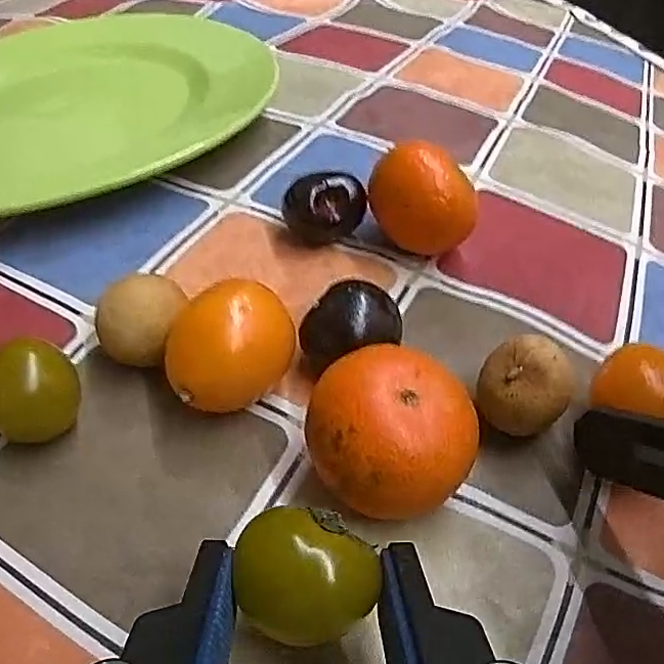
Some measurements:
**Question:** To be at the small orange fruit seen at 230,345, must the green plate seen at 77,108 go farther from the camera or closer to it?
**Answer:** closer

**Question:** Seen in the photo, is the small orange fruit seen at 230,345 positioned left or right of the green plate seen at 77,108?
**Answer:** right

**Question:** When the green fruit seen at 304,580 is moved to the green plate seen at 77,108, does it go right or left in the photo?
**Answer:** left

**Question:** To reach the green fruit seen at 304,580, which is stationary, would the green plate seen at 77,108 move closer to the camera or farther from the camera?
**Answer:** closer

**Question:** Do you think the green fruit seen at 304,580 is too wide for the gripper fingers if they open to 1 centimeter?
**Answer:** Yes

**Question:** Considering only the image's vertical axis, to reach the green plate seen at 77,108, which way does the green fruit seen at 304,580 need to move?
**Answer:** up

